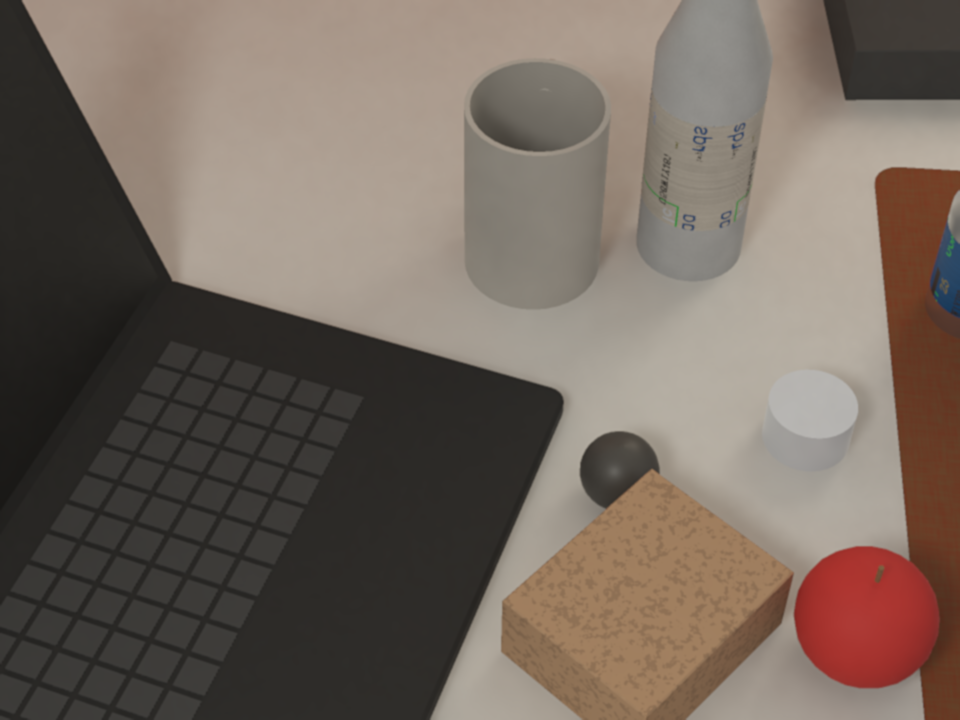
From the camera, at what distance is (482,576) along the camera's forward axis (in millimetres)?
840

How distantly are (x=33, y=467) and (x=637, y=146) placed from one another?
16.06 inches

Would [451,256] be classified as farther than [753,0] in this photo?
Yes

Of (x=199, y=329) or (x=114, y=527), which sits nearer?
(x=114, y=527)

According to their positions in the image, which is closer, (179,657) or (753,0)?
(179,657)

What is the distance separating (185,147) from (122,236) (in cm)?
14.3

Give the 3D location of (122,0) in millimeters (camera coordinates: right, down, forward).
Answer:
(-233, -234, 1146)

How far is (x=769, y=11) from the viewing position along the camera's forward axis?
3.744 ft

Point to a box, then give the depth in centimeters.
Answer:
(645, 608), 79.0 centimeters

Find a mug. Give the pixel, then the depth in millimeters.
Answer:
(534, 194), 903 millimeters

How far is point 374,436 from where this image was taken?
89.6 centimetres

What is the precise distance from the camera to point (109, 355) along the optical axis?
3.029 feet

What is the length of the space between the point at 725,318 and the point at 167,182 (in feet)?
1.103

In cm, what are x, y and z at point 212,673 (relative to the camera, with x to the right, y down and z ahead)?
(-12.2, 14.3, 80.4)

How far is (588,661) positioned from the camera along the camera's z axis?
0.772 meters

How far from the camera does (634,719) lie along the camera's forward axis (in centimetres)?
76.4

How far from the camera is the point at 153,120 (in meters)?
1.070

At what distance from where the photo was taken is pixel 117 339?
0.928 m

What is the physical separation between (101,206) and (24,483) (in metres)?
0.149
